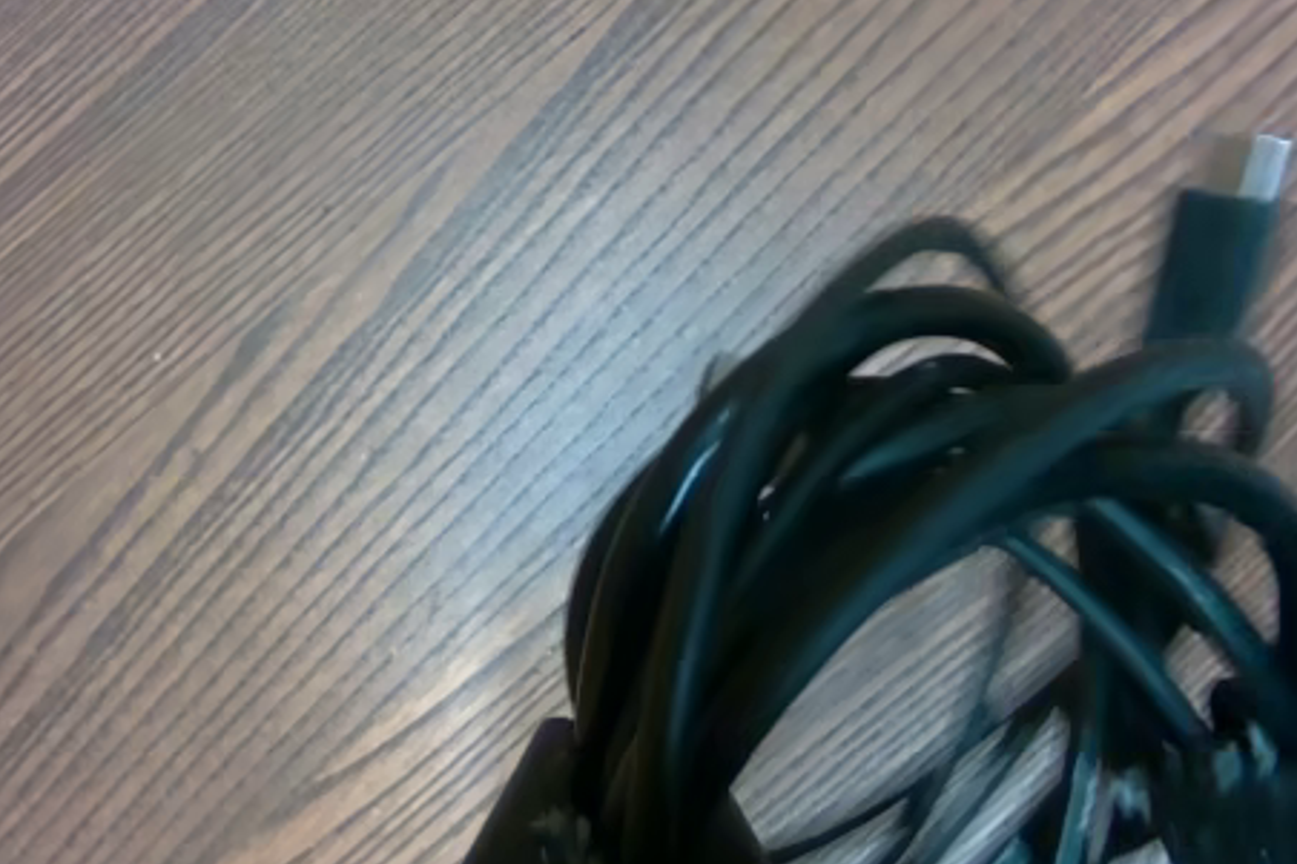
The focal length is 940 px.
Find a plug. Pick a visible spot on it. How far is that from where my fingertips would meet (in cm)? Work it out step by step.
Where the fingertips would meet: pixel (630, 774), depth ≈ 9.5 cm
Plug: pixel (1232, 208), depth ≈ 28.4 cm
Forward = object depth - fingertip depth = 28.4 - 9.5 = 18.9 cm
Right of the fingertips ≈ 18.3 cm
Down from the fingertips ≈ -10.6 cm
Distance = √(forward² + right² + down²) = √(18.9² + 18.3² + (-10.6)²) = 28.4 cm
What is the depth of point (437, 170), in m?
0.295
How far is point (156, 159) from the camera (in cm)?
29.9
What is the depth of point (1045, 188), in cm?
28.7
